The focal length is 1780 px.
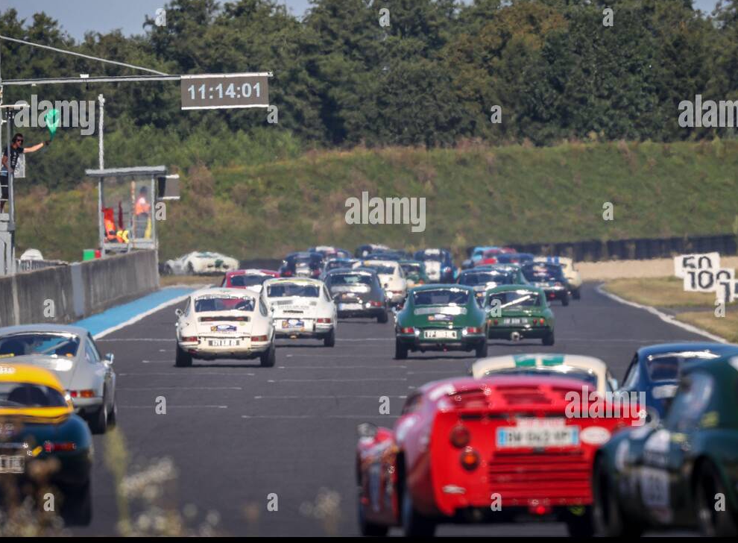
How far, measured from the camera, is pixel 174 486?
16.6 metres

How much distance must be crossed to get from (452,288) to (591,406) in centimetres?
2144

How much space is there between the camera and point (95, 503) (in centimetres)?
1567

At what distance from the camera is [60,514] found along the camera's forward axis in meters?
14.2

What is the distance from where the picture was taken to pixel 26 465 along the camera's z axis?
14.2 metres

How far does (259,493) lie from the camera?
1627 cm

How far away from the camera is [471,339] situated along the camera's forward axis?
3382 cm

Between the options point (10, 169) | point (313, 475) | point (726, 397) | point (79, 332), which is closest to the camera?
point (726, 397)

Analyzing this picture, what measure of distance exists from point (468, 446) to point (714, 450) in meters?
2.22

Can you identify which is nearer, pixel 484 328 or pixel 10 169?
pixel 484 328

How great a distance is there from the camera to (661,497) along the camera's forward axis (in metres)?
11.3

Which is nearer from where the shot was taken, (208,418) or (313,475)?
(313,475)

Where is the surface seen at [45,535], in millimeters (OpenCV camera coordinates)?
(-2263, 1841, 12470)

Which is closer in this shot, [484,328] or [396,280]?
[484,328]

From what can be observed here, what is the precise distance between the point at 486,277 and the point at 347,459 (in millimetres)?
30625

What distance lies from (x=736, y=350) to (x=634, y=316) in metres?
34.0

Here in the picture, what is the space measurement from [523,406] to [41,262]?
52188 mm

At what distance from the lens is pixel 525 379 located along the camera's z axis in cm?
1349

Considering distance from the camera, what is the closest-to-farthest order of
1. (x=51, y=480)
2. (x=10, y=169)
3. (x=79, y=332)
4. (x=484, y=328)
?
1. (x=51, y=480)
2. (x=79, y=332)
3. (x=484, y=328)
4. (x=10, y=169)

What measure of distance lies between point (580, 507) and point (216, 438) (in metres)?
9.26

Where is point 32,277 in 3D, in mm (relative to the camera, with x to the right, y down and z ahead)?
(-7649, 143, 40484)

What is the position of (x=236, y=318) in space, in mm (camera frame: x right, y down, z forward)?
(-2359, 844, 31741)
